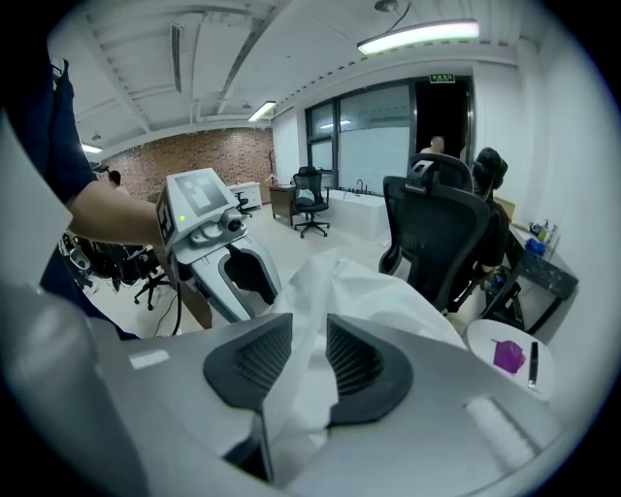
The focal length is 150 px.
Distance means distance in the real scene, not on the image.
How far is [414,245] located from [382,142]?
240.1cm

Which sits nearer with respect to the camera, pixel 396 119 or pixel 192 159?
pixel 396 119

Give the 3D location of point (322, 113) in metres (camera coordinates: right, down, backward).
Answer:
(0.243, -3.058, -2.738)

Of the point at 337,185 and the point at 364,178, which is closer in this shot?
the point at 364,178

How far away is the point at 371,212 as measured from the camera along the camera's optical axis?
6.575 feet

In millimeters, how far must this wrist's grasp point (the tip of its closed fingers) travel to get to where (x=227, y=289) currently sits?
90

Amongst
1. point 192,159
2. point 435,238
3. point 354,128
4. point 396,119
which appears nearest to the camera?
point 435,238

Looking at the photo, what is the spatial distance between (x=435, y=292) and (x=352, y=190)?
2.759 meters

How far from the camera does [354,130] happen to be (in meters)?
2.405

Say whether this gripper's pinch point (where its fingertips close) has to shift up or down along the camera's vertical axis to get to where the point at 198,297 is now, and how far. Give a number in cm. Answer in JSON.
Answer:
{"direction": "down", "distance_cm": 25.7}

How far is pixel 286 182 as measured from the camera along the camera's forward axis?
4.126 m

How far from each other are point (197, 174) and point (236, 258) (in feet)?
0.385

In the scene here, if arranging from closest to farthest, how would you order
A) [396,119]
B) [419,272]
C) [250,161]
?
[419,272] → [396,119] → [250,161]

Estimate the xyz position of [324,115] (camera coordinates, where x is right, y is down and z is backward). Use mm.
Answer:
(285, -2954, -2734)

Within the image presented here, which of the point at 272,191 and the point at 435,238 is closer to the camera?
the point at 435,238

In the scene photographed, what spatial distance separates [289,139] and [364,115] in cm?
204.4

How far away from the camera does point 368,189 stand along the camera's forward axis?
267.0 cm

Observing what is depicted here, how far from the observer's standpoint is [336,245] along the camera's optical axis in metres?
2.149

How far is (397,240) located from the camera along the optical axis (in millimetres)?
787

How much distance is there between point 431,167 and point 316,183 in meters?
2.223

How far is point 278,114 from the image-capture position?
3.184 meters

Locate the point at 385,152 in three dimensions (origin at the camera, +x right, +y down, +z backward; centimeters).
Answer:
(127.6, -158.6, -214.8)

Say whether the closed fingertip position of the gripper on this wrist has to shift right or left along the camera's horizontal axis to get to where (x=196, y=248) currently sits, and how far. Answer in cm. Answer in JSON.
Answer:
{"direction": "left", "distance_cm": 12.0}

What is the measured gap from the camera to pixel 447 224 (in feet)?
1.373

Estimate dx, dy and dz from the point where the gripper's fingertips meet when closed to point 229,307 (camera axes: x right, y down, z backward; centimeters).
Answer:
(-7.7, 1.1, -2.5)

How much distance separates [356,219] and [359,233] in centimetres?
22.4

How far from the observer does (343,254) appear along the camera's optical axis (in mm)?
1918
